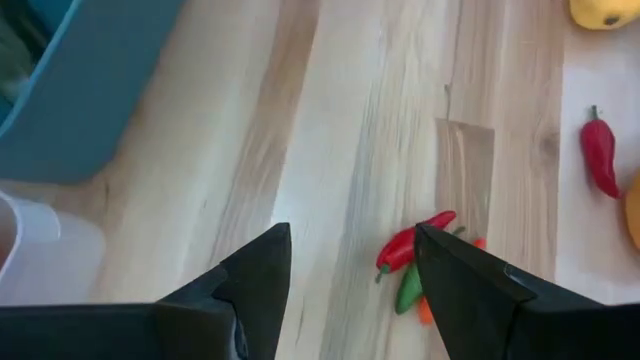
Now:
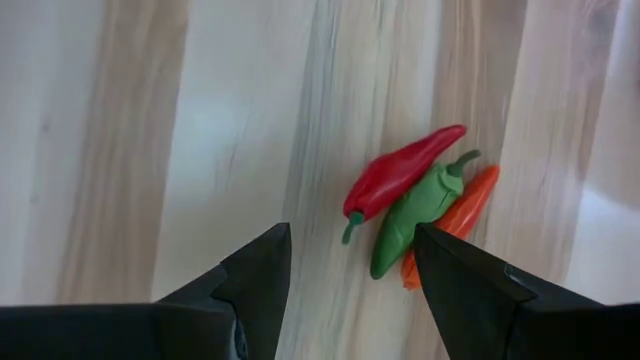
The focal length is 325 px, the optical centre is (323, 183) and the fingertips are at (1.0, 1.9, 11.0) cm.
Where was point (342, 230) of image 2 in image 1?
[375, 276]
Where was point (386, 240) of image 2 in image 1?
[406, 286]
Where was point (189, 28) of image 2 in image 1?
[287, 151]
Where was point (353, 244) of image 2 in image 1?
[383, 289]
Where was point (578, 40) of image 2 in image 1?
[534, 157]
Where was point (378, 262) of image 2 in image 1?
[400, 301]
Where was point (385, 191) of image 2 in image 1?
[405, 251]
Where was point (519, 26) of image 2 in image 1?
[491, 150]
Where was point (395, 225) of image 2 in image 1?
[412, 277]
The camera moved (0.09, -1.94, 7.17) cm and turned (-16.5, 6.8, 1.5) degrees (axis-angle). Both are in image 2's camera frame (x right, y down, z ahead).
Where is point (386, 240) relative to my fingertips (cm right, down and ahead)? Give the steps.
In image 1: (406, 286)
Lens distortion: small
With the camera's turn undone = (406, 286) rotated by (16.5, -6.8, -1.5) degrees = (364, 186)
Disparity in y = 186 - 240 = -54 px
Pixels from centre = 186 - 183 = 3 px
Depth = (focal length · move down - pixels from centre · move ahead) / disparity = (325 · (-1.94) - 3 · 7.17) / (-54) = (-630.5 - 21.51) / (-54) = -652.01 / (-54) = 12.1 cm
Right of the camera = (x - centre x) · depth / focal length = (386 - 323) · 12.1 / 325 = 2.3 cm
Down from the camera = (y - centre y) · depth / focal length = (240 - 183) · 12.1 / 325 = 2.1 cm
From the fingertips = (right, down, depth) - fingertips = (2.3, 2.1, 12.1) - (1.0, 1.9, 11.0) = (1.3, 0.2, 1.1) cm
Would closing now pinch that exact spot? maybe
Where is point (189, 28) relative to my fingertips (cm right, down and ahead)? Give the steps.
In image 1: (287, 151)
Lens distortion: small
With the camera's turn undone = (287, 151) rotated by (16.5, -6.8, -1.5) degrees = (241, 51)
Disparity in x = 241 - 189 = 52 px
Pixels from centre = 241 - 323 = -82 px
Depth = (focal length · move right - pixels from centre · move ahead) / disparity = (325 · 0.09 - (-82) · 7.17) / 52 = (29.25 - (-587.94)) / 52 = 617.19 / 52 = 11.9 cm
Right of the camera = (x - centre x) · depth / focal length = (189 - 323) · 11.9 / 325 = -4.9 cm
Down from the camera = (y - centre y) · depth / focal length = (28 - 183) · 11.9 / 325 = -5.7 cm
From the fingertips = (right, down, depth) - fingertips = (-4.9, -5.7, 11.9) - (1.0, 1.9, 11.0) = (-5.9, -7.6, 0.9) cm
Would closing now pinch that exact spot? no
